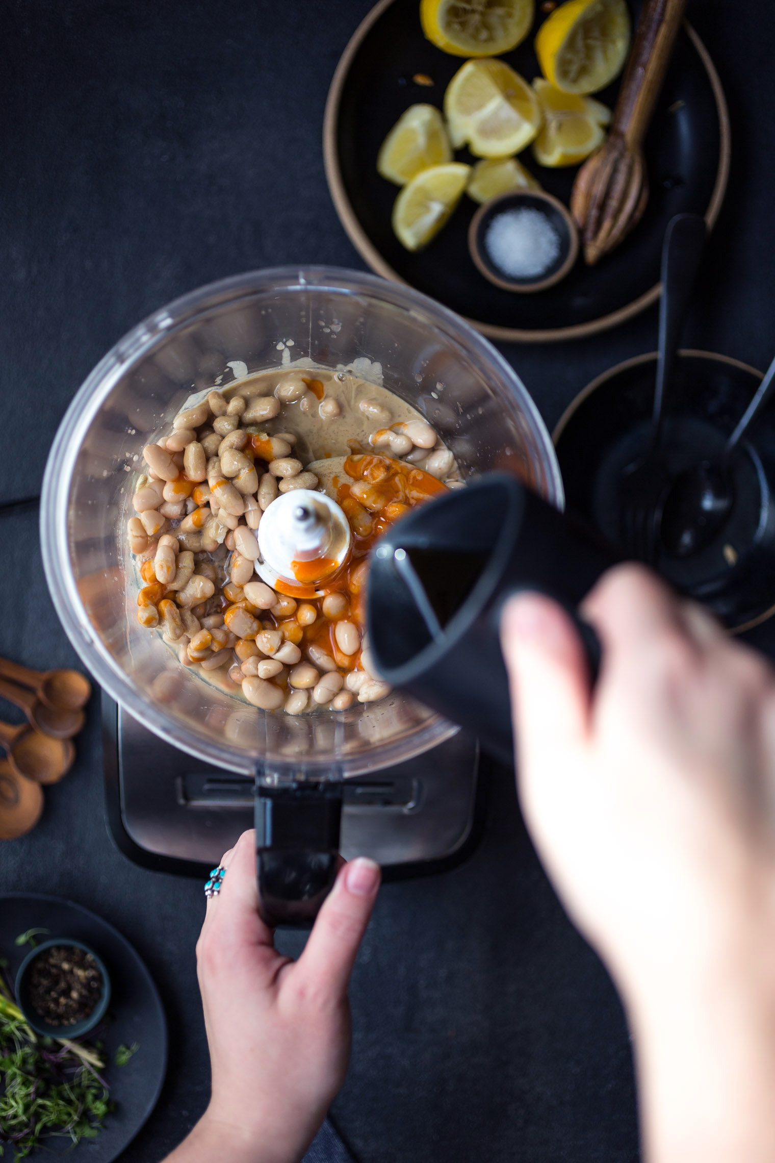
(1) Taking 20 cm as the threshold, is the small ceramic bowl at x=552, y=218 beyond it from the camera?
(A) Yes
(B) No
Solution: (A)
(2) Camera-to-clear food processor bowl at x=149, y=410 range?
(A) 51.0 cm
(B) 120.0 cm
(C) 78.2 cm
(D) 33.2 cm
Solution: (A)
(3) Which lies at a shorter distance from the camera: the black pouring vessel or the black bowl with peppercorn at x=63, y=989?
(A) the black bowl with peppercorn
(B) the black pouring vessel
Solution: (B)
(4) For this image, is the black serving spoon at x=652, y=462 less than 140 cm away from the camera?
(A) No
(B) Yes
Solution: (B)
(5) Is distance camera to the surface at x=174, y=58 smaller than 97 cm?
(A) Yes
(B) No
Solution: (A)
